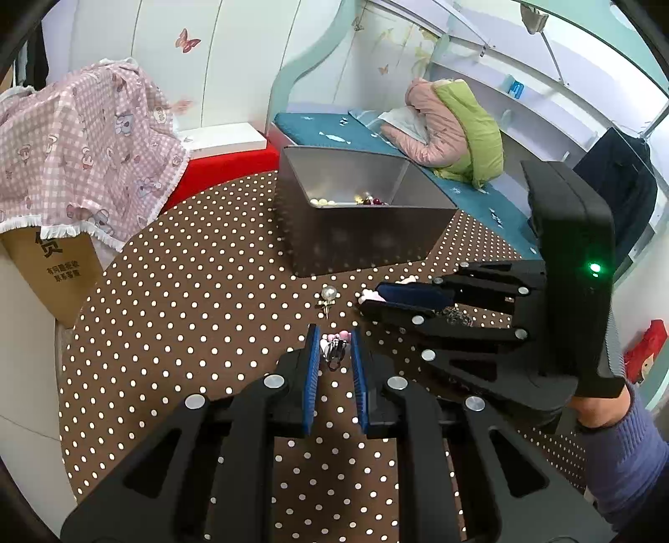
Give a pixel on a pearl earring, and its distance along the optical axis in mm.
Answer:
(328, 297), 187 mm

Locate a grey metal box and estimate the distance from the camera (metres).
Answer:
[360, 234], 0.186 metres

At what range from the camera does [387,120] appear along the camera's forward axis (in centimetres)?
126.1

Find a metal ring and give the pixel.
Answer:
[335, 351]

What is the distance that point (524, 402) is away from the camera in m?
0.074

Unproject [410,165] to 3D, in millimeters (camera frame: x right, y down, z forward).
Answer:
(84, -115, 258)

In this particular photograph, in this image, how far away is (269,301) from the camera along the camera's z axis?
18.0 cm

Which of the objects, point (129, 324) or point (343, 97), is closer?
point (129, 324)

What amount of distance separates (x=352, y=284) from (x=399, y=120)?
138.1 centimetres

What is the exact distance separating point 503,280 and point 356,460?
14.9 cm

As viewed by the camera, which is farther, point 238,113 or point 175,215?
point 238,113

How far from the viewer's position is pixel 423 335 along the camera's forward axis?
0.130 meters

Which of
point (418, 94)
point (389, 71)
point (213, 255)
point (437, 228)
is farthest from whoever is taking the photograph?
point (389, 71)

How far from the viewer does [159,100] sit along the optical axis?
0.669 m

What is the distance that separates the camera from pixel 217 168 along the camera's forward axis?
98.6 centimetres

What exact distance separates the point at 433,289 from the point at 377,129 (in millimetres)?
1486

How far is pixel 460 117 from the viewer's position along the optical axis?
1024 millimetres

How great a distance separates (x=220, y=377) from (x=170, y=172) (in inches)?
40.85

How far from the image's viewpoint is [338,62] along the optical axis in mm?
1149

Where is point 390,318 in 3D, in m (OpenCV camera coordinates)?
(0.036, 0.032, 0.160)

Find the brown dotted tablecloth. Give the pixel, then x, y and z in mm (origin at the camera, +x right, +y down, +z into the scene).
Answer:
(188,334), at (-96, 43, 145)
